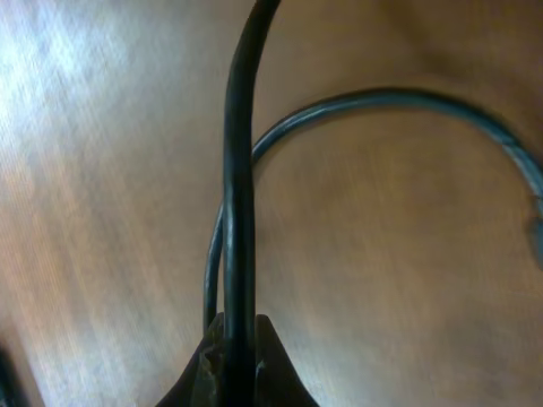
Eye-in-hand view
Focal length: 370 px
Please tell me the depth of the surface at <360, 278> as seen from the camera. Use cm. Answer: 16 centimetres
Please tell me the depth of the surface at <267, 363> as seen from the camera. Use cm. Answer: 7 centimetres
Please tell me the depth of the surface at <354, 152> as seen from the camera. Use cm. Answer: 15 centimetres
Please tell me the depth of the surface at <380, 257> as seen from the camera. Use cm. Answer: 15 centimetres
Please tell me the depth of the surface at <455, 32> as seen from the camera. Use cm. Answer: 13 centimetres
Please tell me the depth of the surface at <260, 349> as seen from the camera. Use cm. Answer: 7 centimetres
